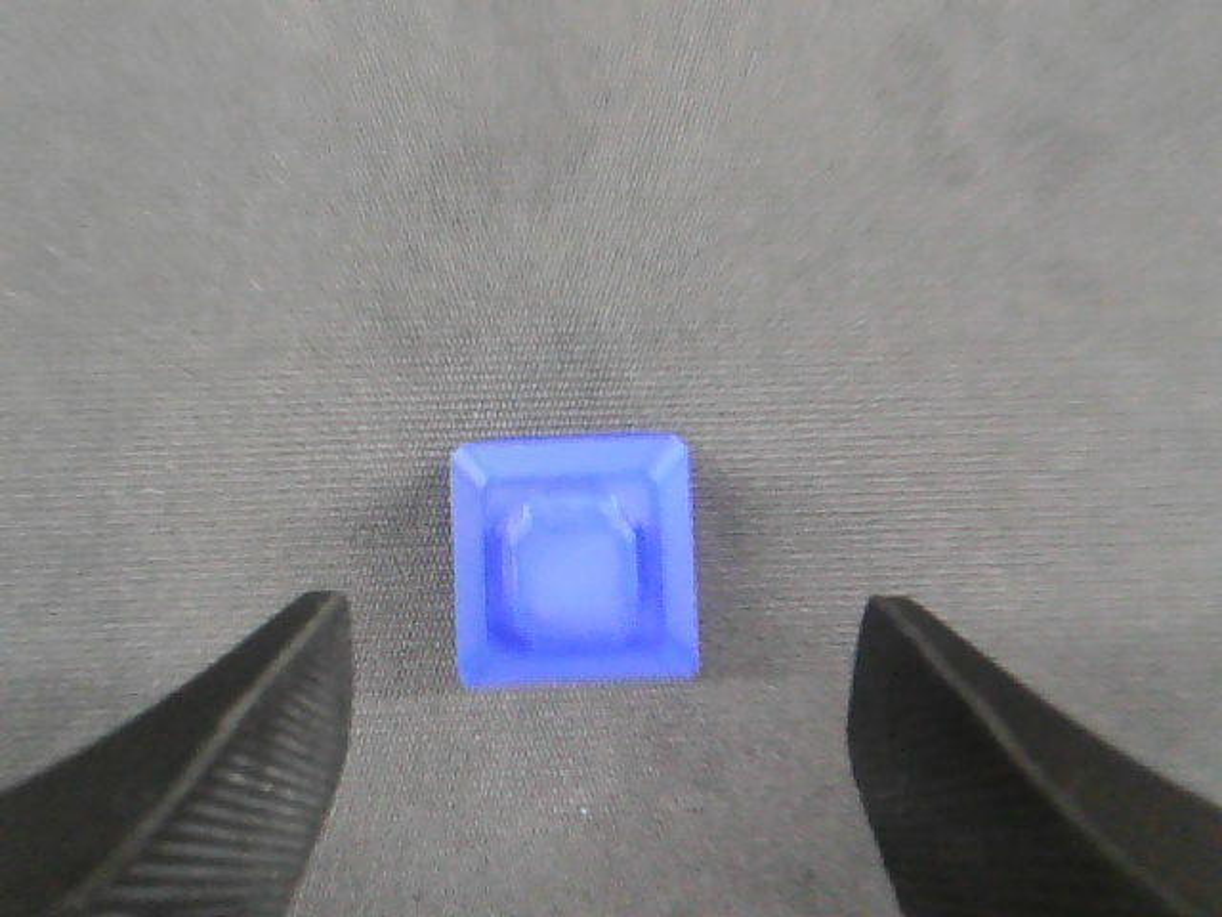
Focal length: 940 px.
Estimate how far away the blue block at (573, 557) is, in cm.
17.4
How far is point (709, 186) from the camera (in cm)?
25.3
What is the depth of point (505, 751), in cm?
24.8
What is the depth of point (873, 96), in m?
0.26
